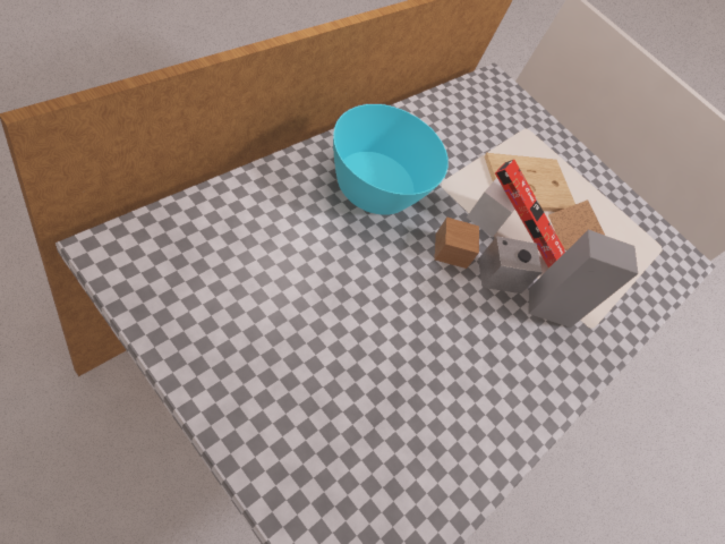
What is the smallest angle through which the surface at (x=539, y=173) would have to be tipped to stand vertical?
about 89°
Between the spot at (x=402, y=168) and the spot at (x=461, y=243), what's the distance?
about 0.231 metres
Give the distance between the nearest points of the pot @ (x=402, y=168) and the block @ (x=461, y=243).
about 0.056 metres
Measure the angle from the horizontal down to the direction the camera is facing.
about 53°
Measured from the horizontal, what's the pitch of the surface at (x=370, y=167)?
about 0°
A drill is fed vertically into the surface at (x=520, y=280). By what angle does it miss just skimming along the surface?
about 0°
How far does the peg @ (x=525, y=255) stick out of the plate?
about 0.006 metres
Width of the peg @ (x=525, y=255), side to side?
about 0.025 metres
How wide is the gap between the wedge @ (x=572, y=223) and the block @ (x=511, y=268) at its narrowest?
about 0.133 metres
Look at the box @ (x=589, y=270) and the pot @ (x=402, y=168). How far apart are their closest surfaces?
about 0.252 metres
